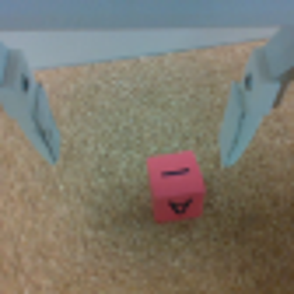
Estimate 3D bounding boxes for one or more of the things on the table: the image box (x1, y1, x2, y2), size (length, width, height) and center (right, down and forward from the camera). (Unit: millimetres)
1. red cube: [147, 150, 206, 224], [41, 35, 36], [21, 29, 261] mm

